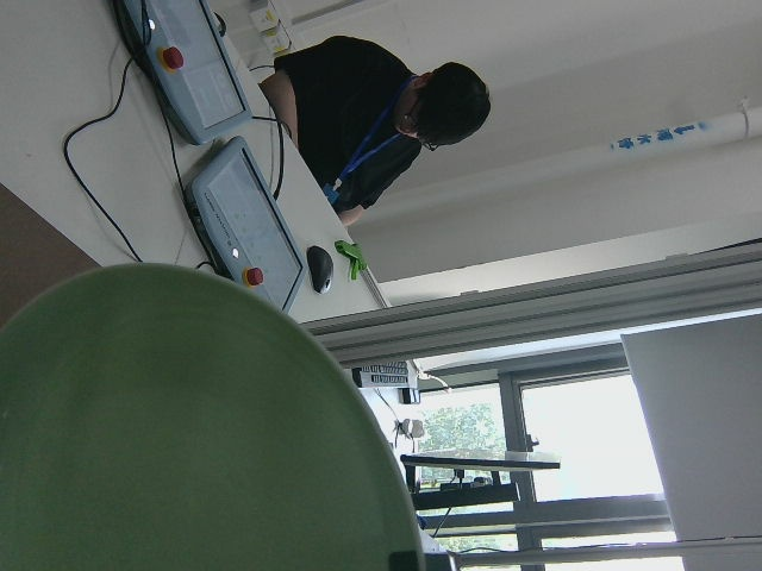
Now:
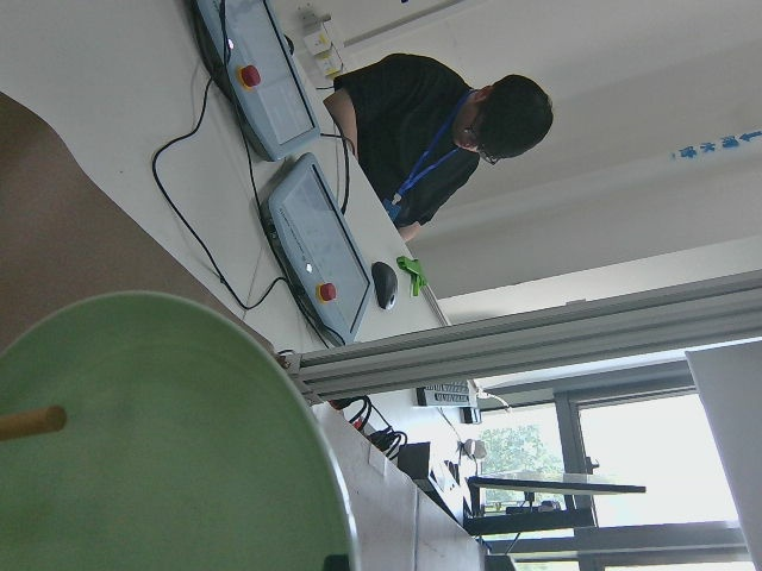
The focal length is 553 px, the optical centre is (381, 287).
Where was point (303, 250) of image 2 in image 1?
[229, 235]
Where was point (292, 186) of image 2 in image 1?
[218, 170]
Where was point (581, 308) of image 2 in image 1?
[473, 297]
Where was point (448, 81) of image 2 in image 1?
[389, 66]
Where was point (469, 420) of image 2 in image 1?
[408, 400]
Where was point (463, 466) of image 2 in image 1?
[400, 445]
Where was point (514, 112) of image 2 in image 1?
[452, 100]
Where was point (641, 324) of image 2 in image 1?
[524, 312]
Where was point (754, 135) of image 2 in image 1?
[687, 128]
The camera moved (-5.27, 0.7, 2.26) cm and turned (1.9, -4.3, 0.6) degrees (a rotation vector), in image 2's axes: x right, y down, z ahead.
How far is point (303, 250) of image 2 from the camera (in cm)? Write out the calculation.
In image 1: (229, 235)
Lens distortion: small
With the camera's turn undone = (229, 235) rotated by (-1.9, 4.3, -0.6) degrees = (273, 256)
Parallax in x = 273 - 303 = -30 px
Pixels from centre = 273 - 381 = -108 px
Depth = (focal length * move right - pixels from centre * move ahead) / parallax = (553 * (-5.27) - (-108) * 2.26) / (-30) = (-2914.31 - (-244.08)) / (-30) = -2670.23 / (-30) = 89.0 cm
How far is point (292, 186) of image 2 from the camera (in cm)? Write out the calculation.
In image 1: (218, 170)
Lens distortion: small
With the camera's turn undone = (218, 170) rotated by (-1.9, 4.3, -0.6) degrees = (262, 193)
Parallax in x = 262 - 292 = -30 px
Pixels from centre = 262 - 381 = -119 px
Depth = (focal length * move right - pixels from centre * move ahead) / parallax = (553 * (-5.27) - (-119) * 2.26) / (-30) = (-2914.31 - (-268.94)) / (-30) = -2645.37 / (-30) = 88.2 cm
